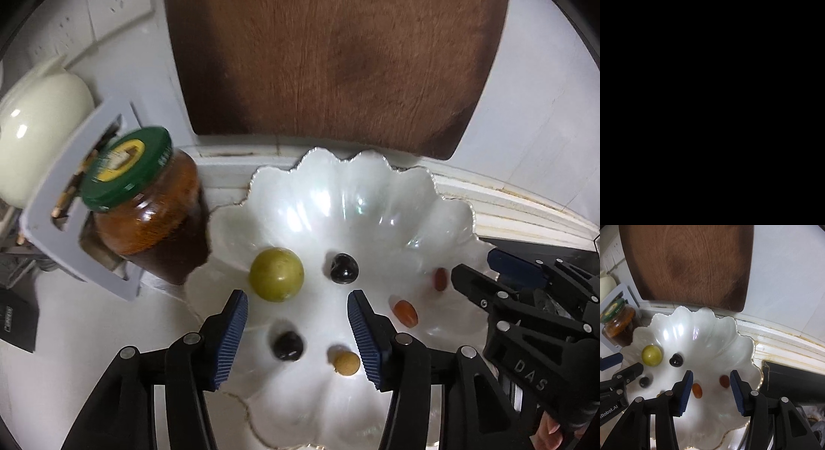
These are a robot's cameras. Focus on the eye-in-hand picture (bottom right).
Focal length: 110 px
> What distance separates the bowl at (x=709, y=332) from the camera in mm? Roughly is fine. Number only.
242
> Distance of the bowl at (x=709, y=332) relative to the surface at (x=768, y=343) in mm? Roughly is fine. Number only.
147
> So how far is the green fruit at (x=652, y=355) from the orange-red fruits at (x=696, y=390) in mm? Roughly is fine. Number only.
116
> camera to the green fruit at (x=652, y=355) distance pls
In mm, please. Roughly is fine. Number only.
196
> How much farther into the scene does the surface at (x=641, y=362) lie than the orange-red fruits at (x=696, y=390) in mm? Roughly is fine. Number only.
36
